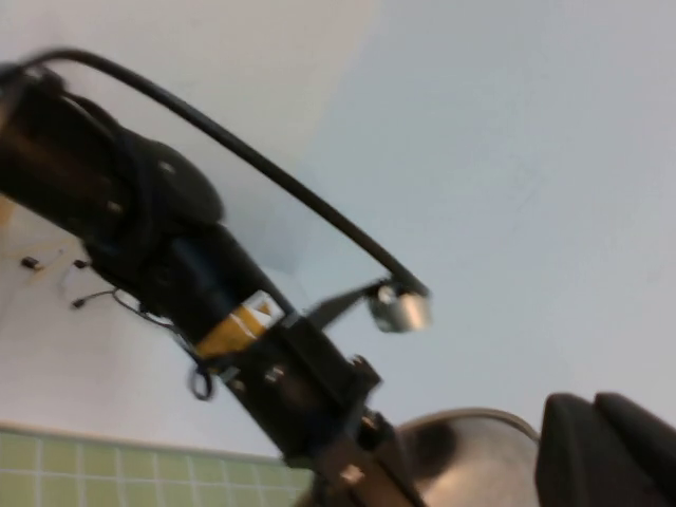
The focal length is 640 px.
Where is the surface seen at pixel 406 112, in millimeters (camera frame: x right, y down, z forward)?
(116, -256, 1061)

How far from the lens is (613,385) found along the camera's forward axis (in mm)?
681

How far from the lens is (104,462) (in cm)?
67.7

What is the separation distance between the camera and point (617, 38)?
75.7cm

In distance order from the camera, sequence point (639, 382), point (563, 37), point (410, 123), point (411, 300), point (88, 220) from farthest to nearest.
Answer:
point (410, 123), point (563, 37), point (639, 382), point (411, 300), point (88, 220)

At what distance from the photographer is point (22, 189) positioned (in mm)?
297

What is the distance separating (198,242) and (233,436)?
0.533m

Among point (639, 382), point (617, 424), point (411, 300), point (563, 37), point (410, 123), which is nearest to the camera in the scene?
point (617, 424)

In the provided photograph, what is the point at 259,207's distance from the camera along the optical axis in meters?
1.295

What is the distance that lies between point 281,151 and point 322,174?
12.9cm

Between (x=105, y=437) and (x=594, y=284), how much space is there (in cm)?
56.7

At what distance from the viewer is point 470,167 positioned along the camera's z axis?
2.994 ft

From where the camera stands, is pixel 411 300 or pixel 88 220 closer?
pixel 88 220

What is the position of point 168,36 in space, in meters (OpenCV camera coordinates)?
(-0.304, -0.420, 1.174)

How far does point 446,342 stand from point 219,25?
0.721m

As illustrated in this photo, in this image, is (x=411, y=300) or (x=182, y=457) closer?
(x=411, y=300)

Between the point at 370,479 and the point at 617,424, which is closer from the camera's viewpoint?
the point at 617,424

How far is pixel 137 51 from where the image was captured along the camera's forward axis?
1.175 meters

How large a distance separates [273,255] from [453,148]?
0.523 meters

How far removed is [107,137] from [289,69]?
98.2 centimetres

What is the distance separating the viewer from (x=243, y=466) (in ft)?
2.512

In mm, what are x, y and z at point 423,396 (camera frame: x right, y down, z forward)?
(122, 182, 900)

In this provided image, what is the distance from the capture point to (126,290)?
0.327 m
